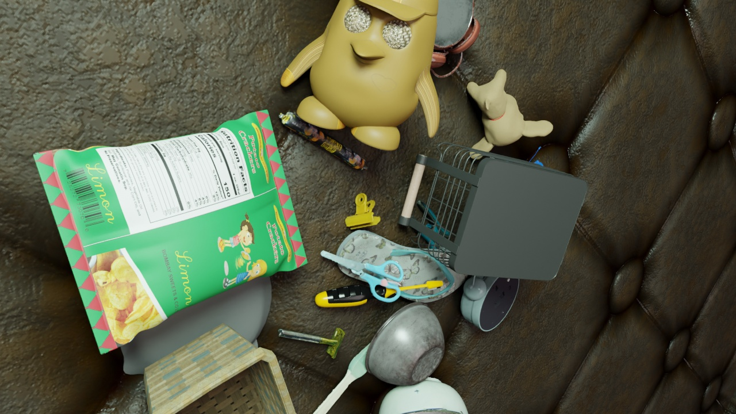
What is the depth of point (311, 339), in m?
0.755
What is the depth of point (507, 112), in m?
0.760
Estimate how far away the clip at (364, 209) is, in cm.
75.3
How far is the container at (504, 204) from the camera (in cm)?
79.0
